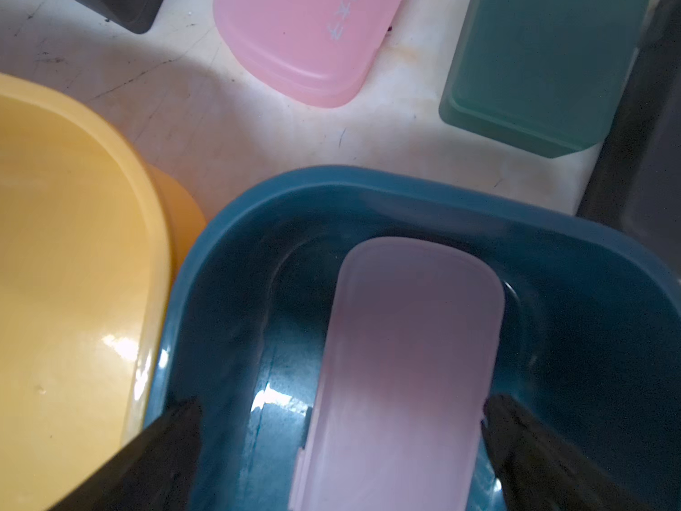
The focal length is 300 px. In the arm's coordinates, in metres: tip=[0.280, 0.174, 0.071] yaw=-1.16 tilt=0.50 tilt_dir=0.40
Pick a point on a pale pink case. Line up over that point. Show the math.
Pale pink case: pixel (410, 358)
Where the gripper would land: (349, 373)
Gap right in the picture ≈ 0.028 m
Gap up in the picture ≈ 0.007 m
Picture right, in the arm's axes = (cos(yaw), sin(yaw)) = (cos(-1.16), sin(-1.16)) = (0.399, -0.917)
Picture up, in the arm's axes = (-sin(yaw), cos(yaw)) = (0.917, 0.399)
Move = gap right × picture right + gap up × picture up = 0.028 × (0.399, -0.917) + 0.007 × (0.917, 0.399) = (0.018, -0.023) m
New position = tip + move = (0.280, 0.174) + (0.018, -0.023) = (0.298, 0.151) m
Length of the move = √(0.018² + (-0.023)²) = 0.029 m
Lined up before the move (within 0.02 m)? 0.029 ≥ 0.02, so no
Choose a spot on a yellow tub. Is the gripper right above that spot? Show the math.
Yellow tub: pixel (21, 288)
Where the gripper would land: (349, 373)
Gap right in the picture ≈ -0.168 m
Gap up in the picture ≈ 0.034 m
Picture right, in the arm's axes = (cos(yaw), sin(yaw)) = (cos(-1.16), sin(-1.16)) = (0.399, -0.917)
Picture up, in the arm's axes = (-sin(yaw), cos(yaw)) = (0.917, 0.399)
Move = gap right × picture right + gap up × picture up = -0.168 × (0.399, -0.917) + 0.034 × (0.917, 0.399) = (-0.036, 0.168) m
New position = tip + move = (0.280, 0.174) + (-0.036, 0.168) = (0.244, 0.342) m
Length of the move = √((-0.036)² + 0.168²) = 0.172 m
Lined up (within 0.02 m)? 0.172 ≥ 0.02, so no
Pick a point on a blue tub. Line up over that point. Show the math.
Blue tub: pixel (607, 311)
Where the gripper would land: (349, 373)
Gap right in the picture ≈ 0.099 m
Gap up in the picture ≈ 0.030 m
Picture right, in the arm's axes = (cos(yaw), sin(yaw)) = (cos(-1.16), sin(-1.16)) = (0.399, -0.917)
Picture up, in the arm's axes = (-sin(yaw), cos(yaw)) = (0.917, 0.399)
Move = gap right × picture right + gap up × picture up = 0.099 × (0.399, -0.917) + 0.030 × (0.917, 0.399) = (0.067, -0.079) m
New position = tip + move = (0.280, 0.174) + (0.067, -0.079) = (0.347, 0.095) m
Length of the move = √(0.067² + (-0.079)²) = 0.104 m
Lined up before the move (within 0.02 m)? 0.104 ≥ 0.02, so no
